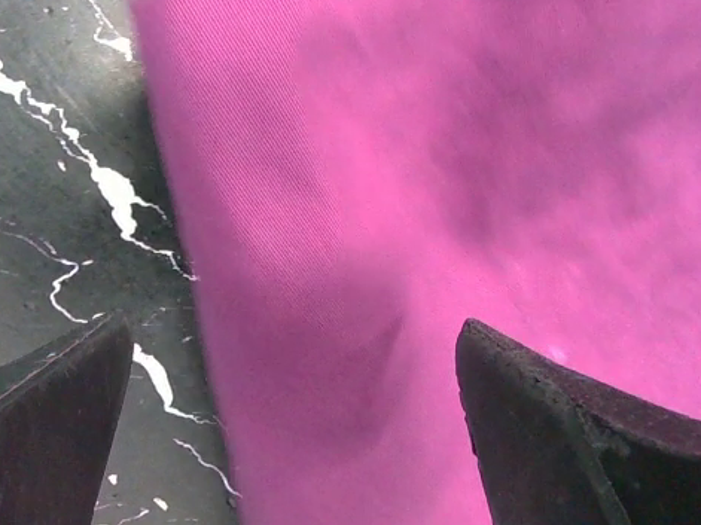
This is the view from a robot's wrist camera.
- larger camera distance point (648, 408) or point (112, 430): Point (112, 430)
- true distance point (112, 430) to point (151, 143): 11.1 cm
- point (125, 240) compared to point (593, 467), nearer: Point (593, 467)
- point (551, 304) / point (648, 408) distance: 15.0 cm
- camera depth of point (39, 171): 19.6 cm
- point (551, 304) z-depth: 23.8 cm
